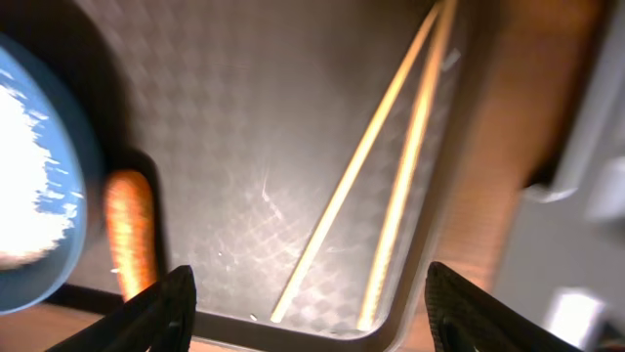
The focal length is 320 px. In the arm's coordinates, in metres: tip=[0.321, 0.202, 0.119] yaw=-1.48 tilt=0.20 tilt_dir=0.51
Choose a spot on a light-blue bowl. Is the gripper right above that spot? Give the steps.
Light-blue bowl: at (29, 283)
Going straight down, the gripper lands at: (326, 182)
Offset right in the picture: about -0.214 m
Offset up in the picture: about -0.077 m
Picture right, in the arm's axes = (cos(yaw), sin(yaw)) = (cos(-1.48), sin(-1.48)) = (0.091, -0.996)
Picture up, in the arm's axes = (-sin(yaw), cos(yaw)) = (0.996, 0.091)
Move = offset right * picture right + offset up * picture up = -0.214 * (0.091, -0.996) + (-0.077) * (0.996, 0.091) = (-0.096, 0.206) m
Target = tip + move = (0.321, 0.202) + (-0.096, 0.206) = (0.225, 0.408) m
Length of the move = sqrt((-0.096)^2 + 0.206^2) = 0.227 m
Lined up (within 0.02 m)? 0.227 >= 0.02, so no
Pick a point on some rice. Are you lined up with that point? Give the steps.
Rice: at (33, 228)
Going straight down, the gripper lands at: (326, 182)
Offset right in the picture: about -0.221 m
Offset up in the picture: about -0.041 m
Picture right, in the arm's axes = (cos(yaw), sin(yaw)) = (cos(-1.48), sin(-1.48)) = (0.091, -0.996)
Picture up, in the arm's axes = (-sin(yaw), cos(yaw)) = (0.996, 0.091)
Move = offset right * picture right + offset up * picture up = -0.221 * (0.091, -0.996) + (-0.041) * (0.996, 0.091) = (-0.061, 0.216) m
Target = tip + move = (0.321, 0.202) + (-0.061, 0.216) = (0.260, 0.418) m
Length of the move = sqrt((-0.061)^2 + 0.216^2) = 0.224 m
Lined up (within 0.02 m)? 0.224 >= 0.02, so no
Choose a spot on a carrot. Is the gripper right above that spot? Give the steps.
Carrot: at (129, 205)
Going straight down, the gripper lands at: (326, 182)
Offset right in the picture: about -0.128 m
Offset up in the picture: about -0.013 m
Picture right, in the arm's axes = (cos(yaw), sin(yaw)) = (cos(-1.48), sin(-1.48)) = (0.091, -0.996)
Picture up, in the arm's axes = (-sin(yaw), cos(yaw)) = (0.996, 0.091)
Move = offset right * picture right + offset up * picture up = -0.128 * (0.091, -0.996) + (-0.013) * (0.996, 0.091) = (-0.025, 0.126) m
Target = tip + move = (0.321, 0.202) + (-0.025, 0.126) = (0.296, 0.328) m
Length of the move = sqrt((-0.025)^2 + 0.126^2) = 0.128 m
Lined up (within 0.02 m)? 0.128 >= 0.02, so no
